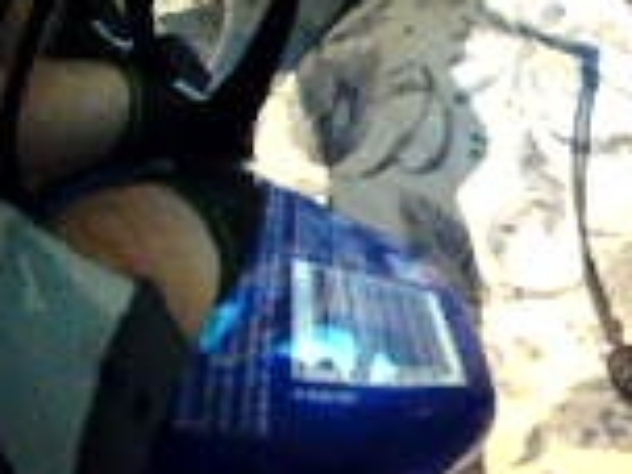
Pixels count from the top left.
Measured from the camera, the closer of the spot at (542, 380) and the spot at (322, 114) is the spot at (542, 380).
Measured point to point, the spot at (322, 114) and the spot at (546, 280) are 16.8 cm apart.
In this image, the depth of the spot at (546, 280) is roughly 14.0 cm.
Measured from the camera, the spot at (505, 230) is 15.1 cm away.
